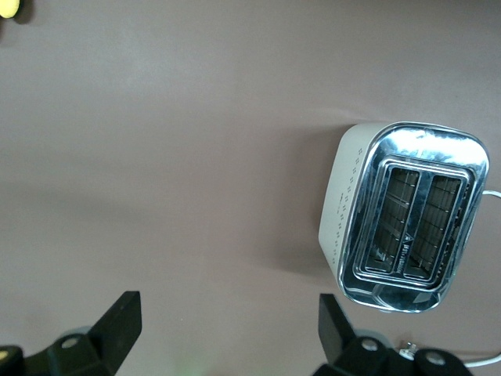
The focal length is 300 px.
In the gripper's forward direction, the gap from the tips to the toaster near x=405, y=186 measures 22.9 centimeters.
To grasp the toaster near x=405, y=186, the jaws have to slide right.
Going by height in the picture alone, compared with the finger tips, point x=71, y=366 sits lower.
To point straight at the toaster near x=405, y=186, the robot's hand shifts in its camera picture up.
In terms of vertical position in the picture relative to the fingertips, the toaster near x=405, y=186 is further up.
